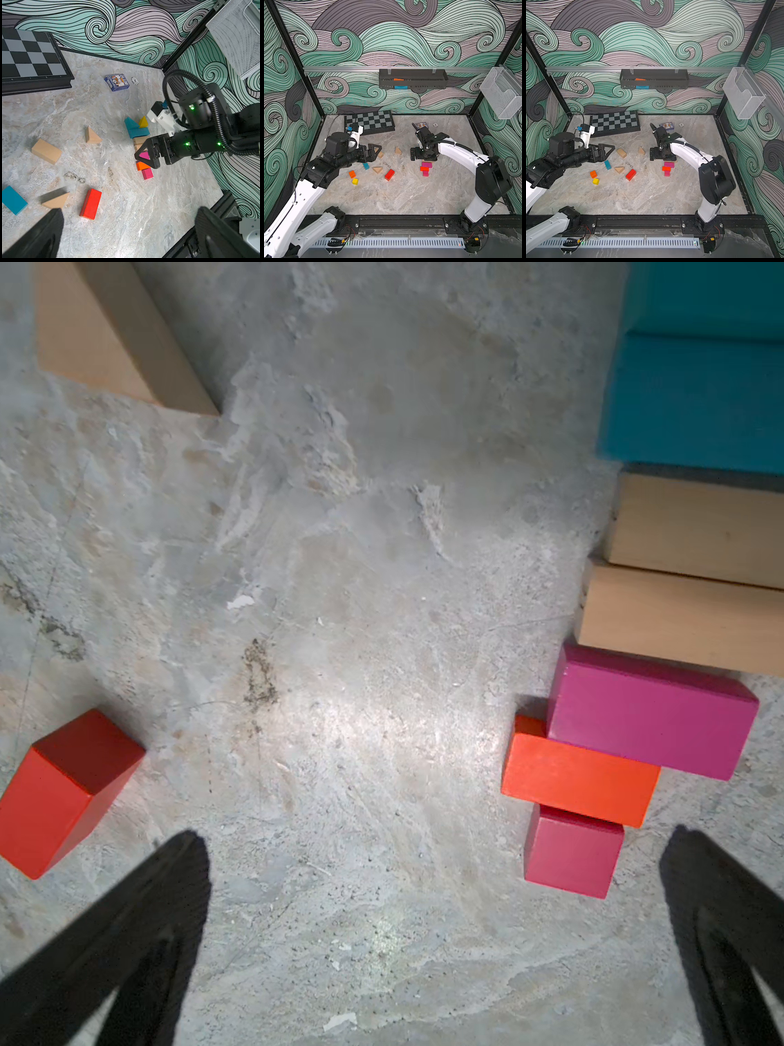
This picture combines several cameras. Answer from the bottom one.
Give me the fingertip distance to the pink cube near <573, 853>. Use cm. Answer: 9.4 cm
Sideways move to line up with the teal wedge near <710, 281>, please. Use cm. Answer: 6.5 cm right
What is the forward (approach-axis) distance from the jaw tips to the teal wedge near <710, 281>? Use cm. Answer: 7.1 cm
